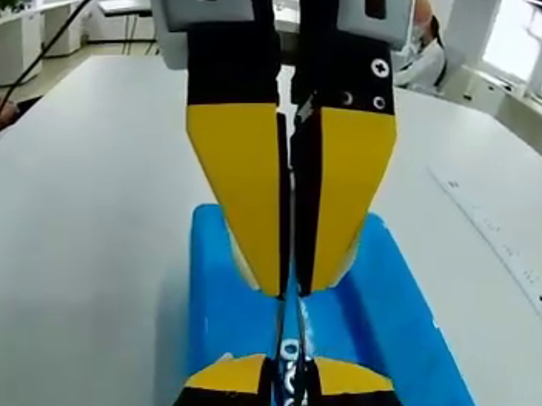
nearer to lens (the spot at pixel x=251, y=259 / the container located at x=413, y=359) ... the spot at pixel x=251, y=259
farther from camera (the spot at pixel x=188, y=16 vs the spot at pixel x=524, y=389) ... the spot at pixel x=524, y=389
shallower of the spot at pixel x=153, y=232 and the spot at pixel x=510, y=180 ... the spot at pixel x=153, y=232
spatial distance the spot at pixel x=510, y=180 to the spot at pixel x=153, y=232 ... 56.6 cm
